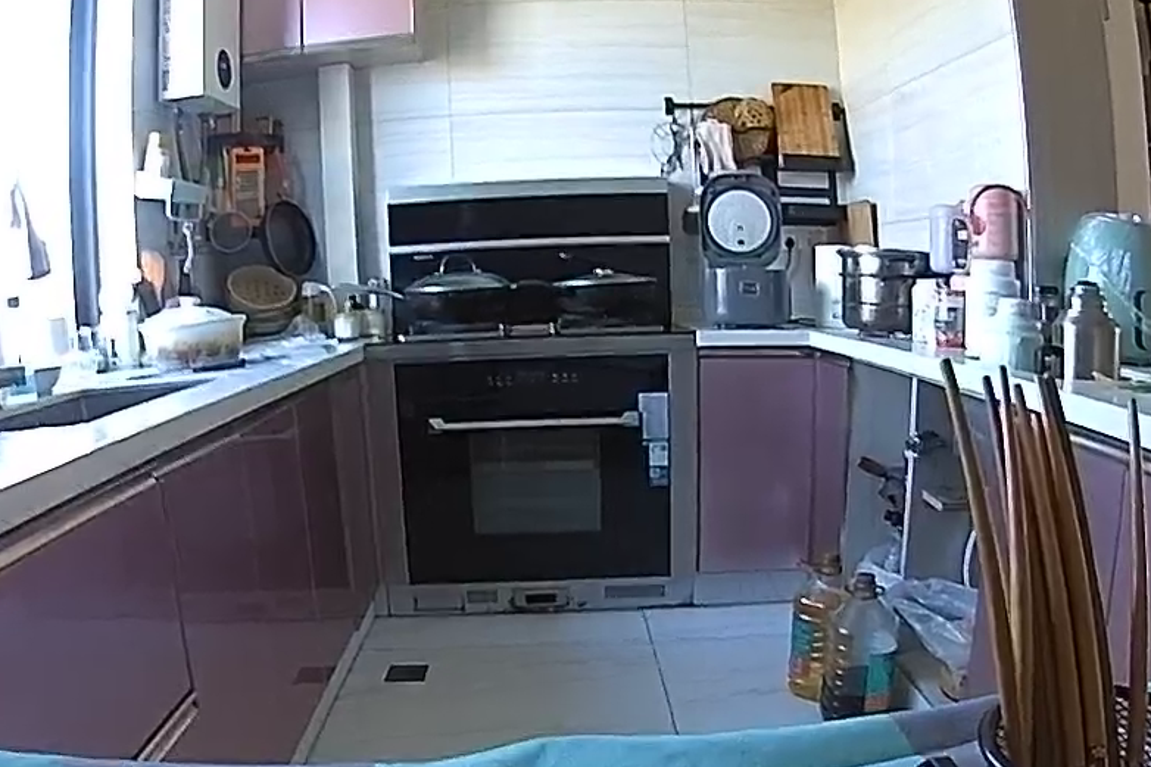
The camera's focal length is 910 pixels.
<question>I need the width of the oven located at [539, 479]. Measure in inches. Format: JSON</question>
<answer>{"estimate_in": 32.7}</answer>
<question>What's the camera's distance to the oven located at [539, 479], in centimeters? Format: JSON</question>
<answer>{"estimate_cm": 241.7}</answer>
